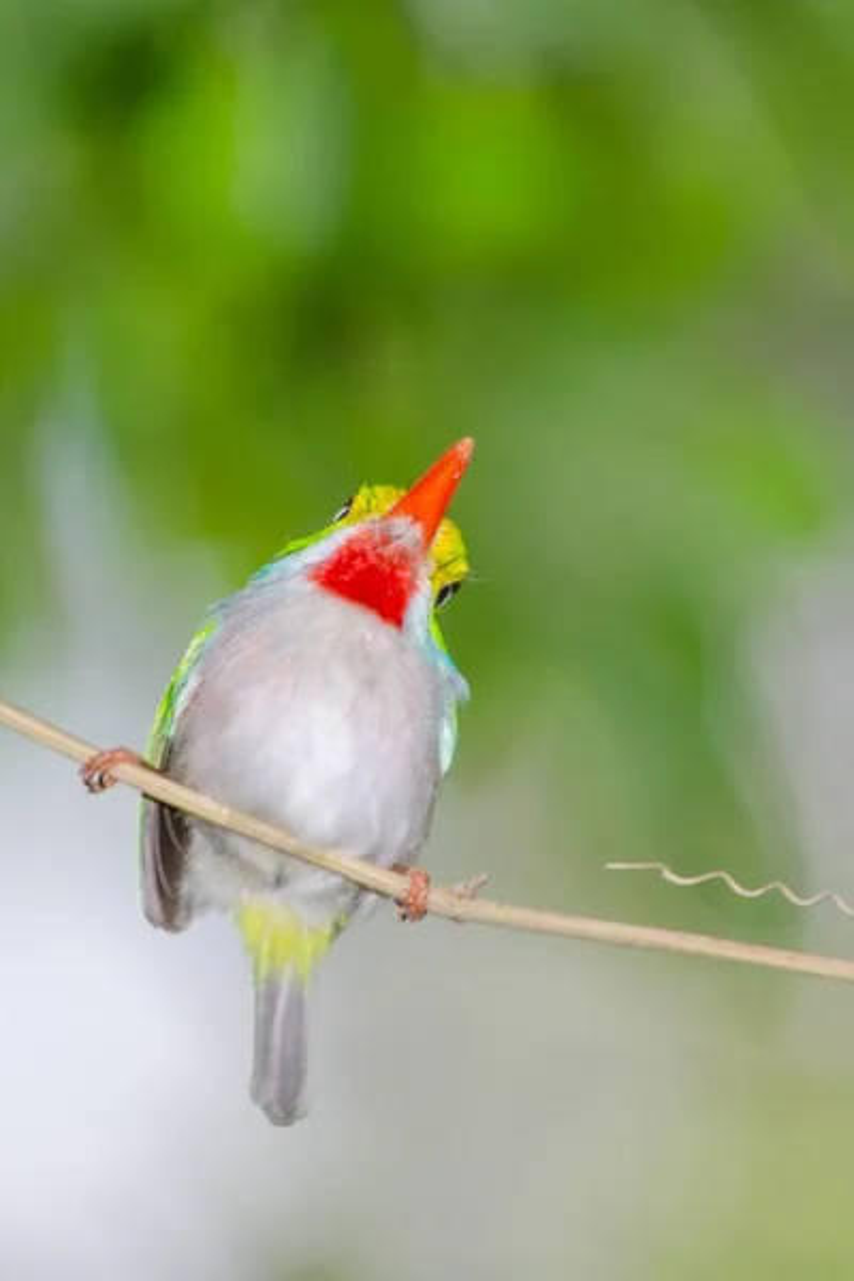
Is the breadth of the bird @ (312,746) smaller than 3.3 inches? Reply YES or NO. YES.
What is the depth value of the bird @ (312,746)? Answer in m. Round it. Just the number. 0.36
